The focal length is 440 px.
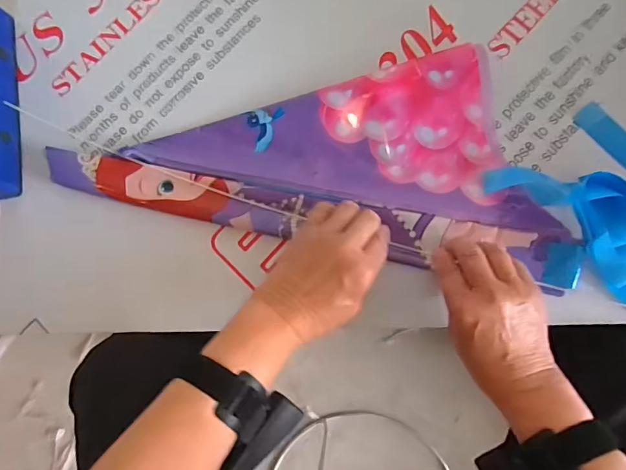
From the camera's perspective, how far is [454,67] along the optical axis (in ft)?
1.362

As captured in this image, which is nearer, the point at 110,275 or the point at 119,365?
the point at 119,365

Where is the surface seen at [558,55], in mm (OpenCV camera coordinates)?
(243, -177, 438)

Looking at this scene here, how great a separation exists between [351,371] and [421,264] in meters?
0.483

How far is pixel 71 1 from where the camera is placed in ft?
1.585

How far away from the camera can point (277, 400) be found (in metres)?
0.347

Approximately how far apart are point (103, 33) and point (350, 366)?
0.662m

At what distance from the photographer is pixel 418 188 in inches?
16.78

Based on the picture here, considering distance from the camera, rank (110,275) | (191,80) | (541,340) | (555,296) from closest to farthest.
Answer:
(541,340), (555,296), (191,80), (110,275)

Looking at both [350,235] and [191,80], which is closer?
[350,235]

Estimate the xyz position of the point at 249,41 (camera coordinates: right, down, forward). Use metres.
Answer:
(-0.067, -0.202, 0.463)

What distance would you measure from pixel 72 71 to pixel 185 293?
310mm

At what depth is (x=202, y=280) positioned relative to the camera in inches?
24.96

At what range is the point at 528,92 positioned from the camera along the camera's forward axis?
43.3cm

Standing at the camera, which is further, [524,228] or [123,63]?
[123,63]

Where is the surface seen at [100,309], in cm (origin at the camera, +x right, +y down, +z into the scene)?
(-26.5, 9.3, 55.2)

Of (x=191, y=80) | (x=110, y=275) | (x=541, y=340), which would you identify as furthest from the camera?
(x=110, y=275)

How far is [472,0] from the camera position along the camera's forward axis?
0.456m

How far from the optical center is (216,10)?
1.538 feet

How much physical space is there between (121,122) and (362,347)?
58.7 cm

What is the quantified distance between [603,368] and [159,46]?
531mm

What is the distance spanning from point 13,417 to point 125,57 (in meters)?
0.802

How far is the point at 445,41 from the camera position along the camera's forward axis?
1.468 feet
